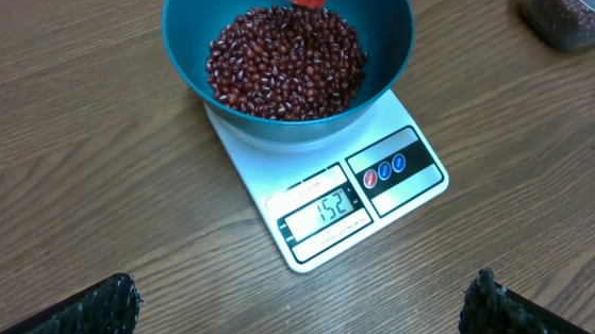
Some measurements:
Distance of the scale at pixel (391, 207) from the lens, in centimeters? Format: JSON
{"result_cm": 27.2}
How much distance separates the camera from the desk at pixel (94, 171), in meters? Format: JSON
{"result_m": 0.292}
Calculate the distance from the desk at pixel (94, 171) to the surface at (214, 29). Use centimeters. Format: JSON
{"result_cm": 15.5}
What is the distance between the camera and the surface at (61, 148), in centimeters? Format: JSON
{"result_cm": 29.9}
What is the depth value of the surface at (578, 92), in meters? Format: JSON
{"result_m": 0.338}
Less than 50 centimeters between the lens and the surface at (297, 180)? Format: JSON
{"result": true}
